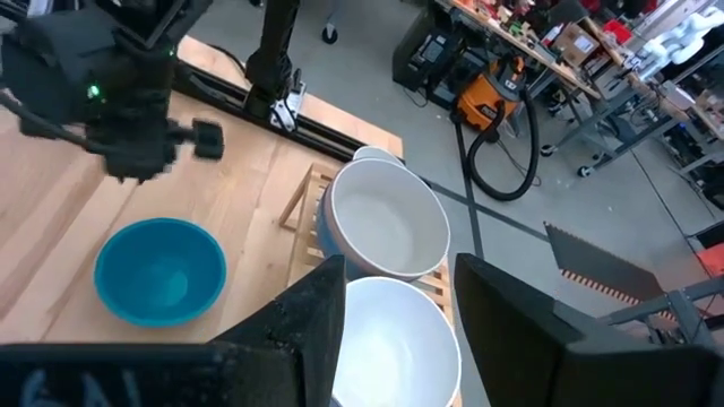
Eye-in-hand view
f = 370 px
Operator: How far in front of the tool tip does the white bowl at (386, 219) sit along the gripper's axis, ignoring sideways offset?
a: 39.1 cm b: 76.6 cm
Robot: a
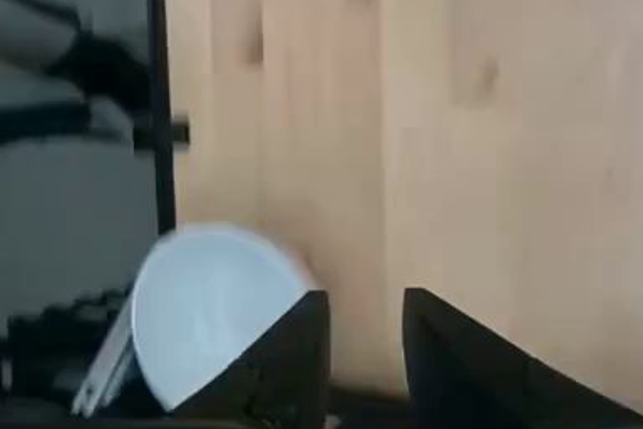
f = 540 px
Operator: How far in front of the tool tip does the white bowl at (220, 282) sit along the gripper's axis, ignoring sideways offset?
a: 44.2 cm b: 15.1 cm c: 8.8 cm d: 25.8 cm
Robot: d
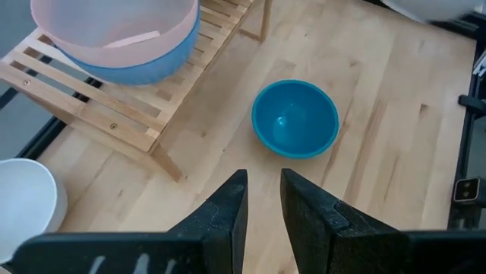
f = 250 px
Operator: How far in front of the tool tip does the light blue bowl at (294, 111) sit along the gripper's axis, ignoring sideways offset?
a: 39.2 cm b: 60.7 cm
Robot: a
